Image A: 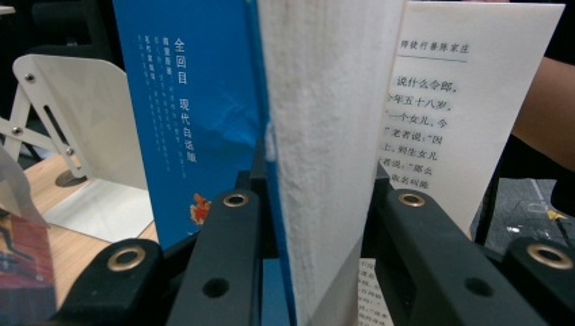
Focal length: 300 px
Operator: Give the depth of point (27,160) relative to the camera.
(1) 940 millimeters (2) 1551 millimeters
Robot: (2) 1551 millimeters
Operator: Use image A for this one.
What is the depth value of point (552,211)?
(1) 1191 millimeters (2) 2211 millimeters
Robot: (1) 1191 millimeters
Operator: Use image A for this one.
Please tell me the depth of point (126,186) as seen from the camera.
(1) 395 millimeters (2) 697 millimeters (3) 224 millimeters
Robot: (1) 395 millimeters
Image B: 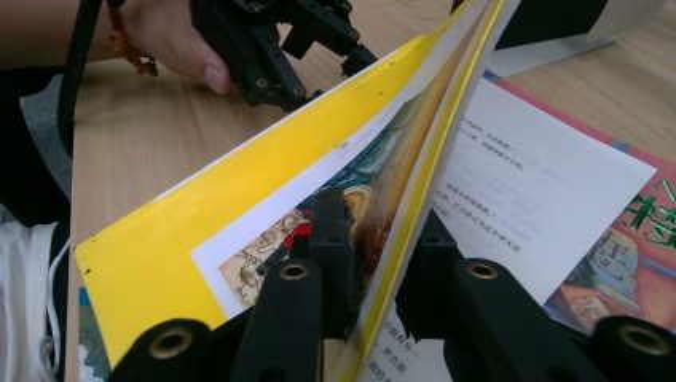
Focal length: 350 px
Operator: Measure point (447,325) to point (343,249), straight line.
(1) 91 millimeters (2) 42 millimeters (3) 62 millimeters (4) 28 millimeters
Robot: (4) 28 millimeters
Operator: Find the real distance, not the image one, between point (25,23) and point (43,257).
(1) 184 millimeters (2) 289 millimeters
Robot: (1) 184 millimeters
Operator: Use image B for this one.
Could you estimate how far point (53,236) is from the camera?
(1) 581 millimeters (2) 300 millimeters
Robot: (2) 300 millimeters
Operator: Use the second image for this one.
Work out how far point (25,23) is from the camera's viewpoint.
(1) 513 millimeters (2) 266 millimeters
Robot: (2) 266 millimeters
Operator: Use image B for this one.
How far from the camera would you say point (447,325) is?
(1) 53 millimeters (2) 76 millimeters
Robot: (2) 76 millimeters
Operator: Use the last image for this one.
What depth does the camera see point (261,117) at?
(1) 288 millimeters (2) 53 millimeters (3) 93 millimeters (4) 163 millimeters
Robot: (1) 288 millimeters
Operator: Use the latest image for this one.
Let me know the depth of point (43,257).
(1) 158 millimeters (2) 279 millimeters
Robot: (2) 279 millimeters
